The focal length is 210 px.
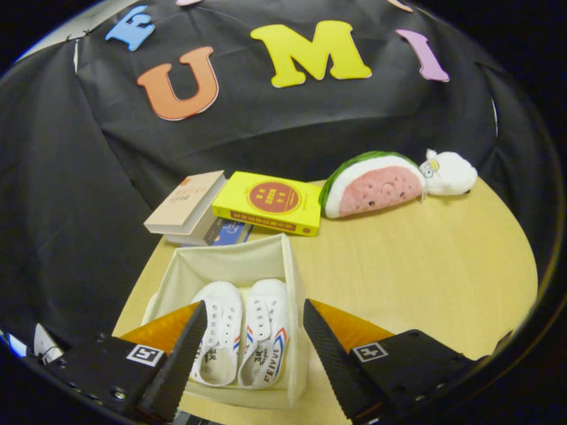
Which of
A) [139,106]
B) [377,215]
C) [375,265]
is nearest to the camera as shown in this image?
[375,265]

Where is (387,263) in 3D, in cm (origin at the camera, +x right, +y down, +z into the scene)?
(22.4, 12.1, 38.4)

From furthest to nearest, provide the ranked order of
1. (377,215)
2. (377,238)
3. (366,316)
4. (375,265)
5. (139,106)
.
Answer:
(139,106) → (377,215) → (377,238) → (375,265) → (366,316)

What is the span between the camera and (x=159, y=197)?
83.9cm

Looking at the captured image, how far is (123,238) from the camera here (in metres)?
0.700

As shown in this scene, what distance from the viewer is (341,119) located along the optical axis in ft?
2.118

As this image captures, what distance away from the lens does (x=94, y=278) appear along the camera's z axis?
0.529 m

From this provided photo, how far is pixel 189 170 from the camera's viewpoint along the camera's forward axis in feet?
2.524

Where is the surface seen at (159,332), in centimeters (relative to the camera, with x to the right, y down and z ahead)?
(-6.8, 8.1, 8.2)

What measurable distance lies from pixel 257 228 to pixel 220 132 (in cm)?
44.0

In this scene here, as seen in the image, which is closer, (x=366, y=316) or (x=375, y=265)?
(x=366, y=316)

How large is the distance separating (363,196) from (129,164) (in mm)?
939

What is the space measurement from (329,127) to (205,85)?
485 mm

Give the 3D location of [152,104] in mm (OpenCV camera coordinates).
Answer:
(-503, -501, 583)

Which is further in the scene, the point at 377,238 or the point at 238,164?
the point at 238,164

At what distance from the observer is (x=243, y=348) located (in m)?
0.270

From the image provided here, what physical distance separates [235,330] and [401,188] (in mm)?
510

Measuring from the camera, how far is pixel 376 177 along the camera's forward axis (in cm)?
45.7

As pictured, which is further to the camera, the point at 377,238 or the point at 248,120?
the point at 248,120

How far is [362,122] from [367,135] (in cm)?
5.9

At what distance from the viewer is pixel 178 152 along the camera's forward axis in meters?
0.719

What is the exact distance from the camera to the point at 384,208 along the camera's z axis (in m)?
0.520

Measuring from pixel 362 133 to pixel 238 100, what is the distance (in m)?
0.465
